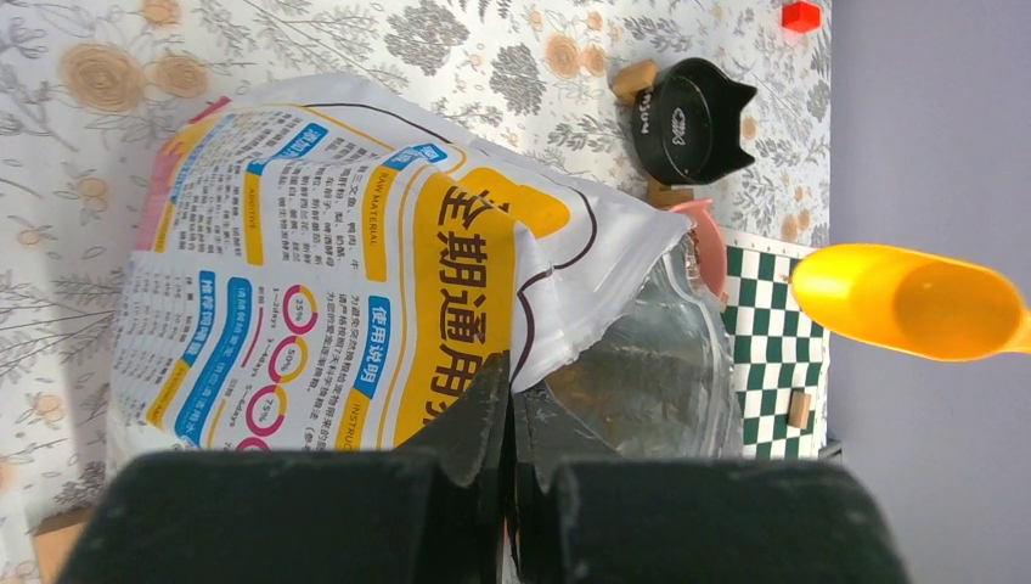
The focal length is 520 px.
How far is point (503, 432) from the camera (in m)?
0.094
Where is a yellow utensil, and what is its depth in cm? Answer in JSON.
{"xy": [925, 304], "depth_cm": 29.9}
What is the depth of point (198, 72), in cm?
33.8
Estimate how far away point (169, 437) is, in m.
0.213
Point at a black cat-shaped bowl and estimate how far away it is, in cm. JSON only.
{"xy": [685, 116], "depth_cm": 55.8}
